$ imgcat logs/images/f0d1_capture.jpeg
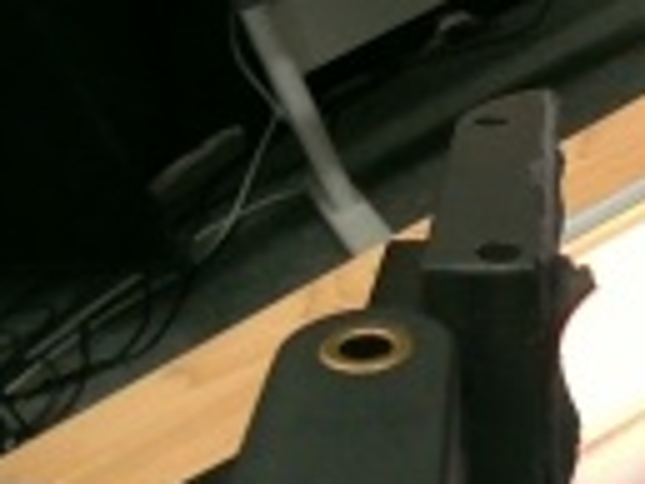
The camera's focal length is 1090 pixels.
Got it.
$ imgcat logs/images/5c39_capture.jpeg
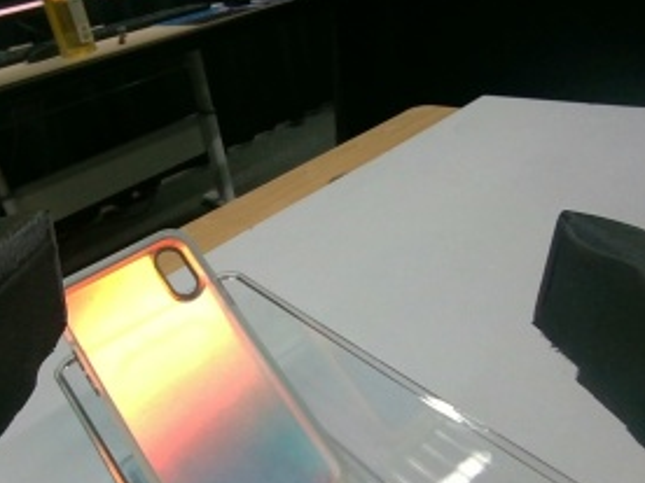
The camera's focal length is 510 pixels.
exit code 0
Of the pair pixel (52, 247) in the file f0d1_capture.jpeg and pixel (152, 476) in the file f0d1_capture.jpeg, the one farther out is pixel (52, 247) in the file f0d1_capture.jpeg.
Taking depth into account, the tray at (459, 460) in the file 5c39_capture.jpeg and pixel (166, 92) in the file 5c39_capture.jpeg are 6.0 feet apart.
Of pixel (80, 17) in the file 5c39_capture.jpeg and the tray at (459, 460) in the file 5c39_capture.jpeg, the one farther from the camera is pixel (80, 17) in the file 5c39_capture.jpeg.
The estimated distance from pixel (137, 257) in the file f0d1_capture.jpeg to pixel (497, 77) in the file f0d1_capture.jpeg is 2.2 feet.
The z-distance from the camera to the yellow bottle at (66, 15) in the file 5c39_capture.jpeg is 3.5 feet.
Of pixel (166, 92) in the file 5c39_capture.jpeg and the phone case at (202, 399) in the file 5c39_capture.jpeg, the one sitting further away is pixel (166, 92) in the file 5c39_capture.jpeg.
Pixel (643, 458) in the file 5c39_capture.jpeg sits 0.8 feet from the camera.
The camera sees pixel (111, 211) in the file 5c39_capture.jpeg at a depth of 6.5 feet.
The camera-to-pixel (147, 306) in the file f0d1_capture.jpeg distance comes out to 5.7 feet.
